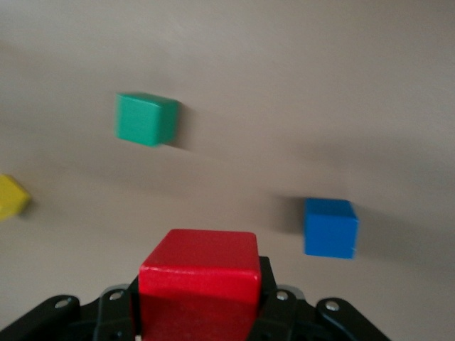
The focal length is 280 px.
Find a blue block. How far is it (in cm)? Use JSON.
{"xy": [330, 227], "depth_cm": 28.8}
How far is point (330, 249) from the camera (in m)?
0.295
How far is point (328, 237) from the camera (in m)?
0.292
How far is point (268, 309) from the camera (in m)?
0.107
